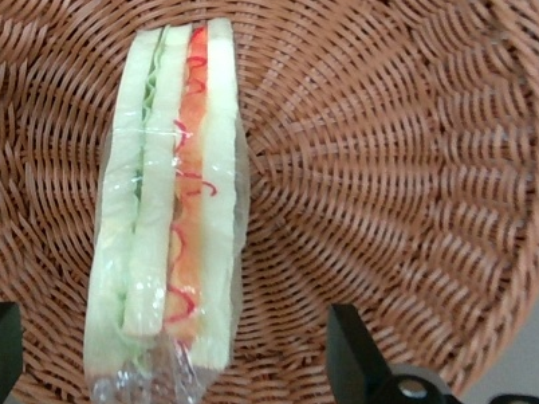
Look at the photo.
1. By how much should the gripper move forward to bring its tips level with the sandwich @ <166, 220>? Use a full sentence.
Moving straight along its axis, the tool tip reaches the level of the sandwich @ <166, 220> after 2.1 cm.
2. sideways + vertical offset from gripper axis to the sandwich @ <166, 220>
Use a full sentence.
To center the sandwich @ <166, 220> on the tool axis, the gripper moves 0.5 cm left and 2.3 cm up.
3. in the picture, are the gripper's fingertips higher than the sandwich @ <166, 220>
No.
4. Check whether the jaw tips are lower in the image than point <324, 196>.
Yes.
